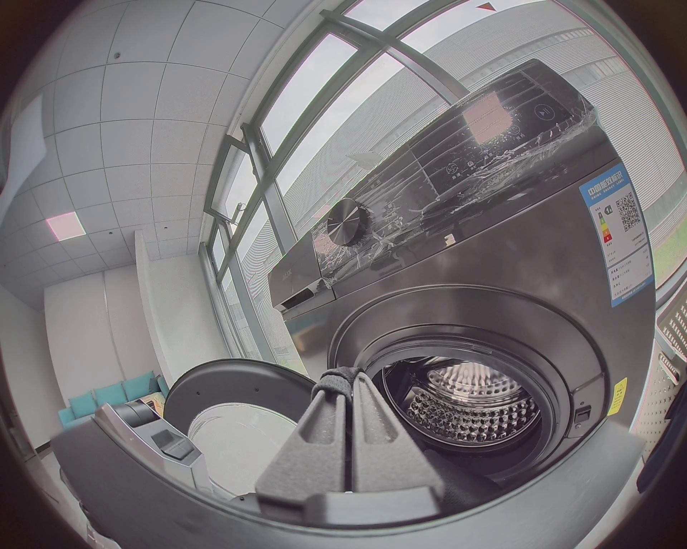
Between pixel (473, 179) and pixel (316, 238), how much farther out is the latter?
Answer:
0.16 meters.
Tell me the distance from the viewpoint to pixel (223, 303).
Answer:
3.34 meters.
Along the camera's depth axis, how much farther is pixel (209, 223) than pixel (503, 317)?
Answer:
2.87 meters.
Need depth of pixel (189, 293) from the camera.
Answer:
3.08 meters.
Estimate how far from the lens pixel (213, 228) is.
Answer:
3.14 meters.
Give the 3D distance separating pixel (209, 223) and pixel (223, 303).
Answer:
1.61 meters.
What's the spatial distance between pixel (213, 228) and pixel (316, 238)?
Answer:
3.90 meters.
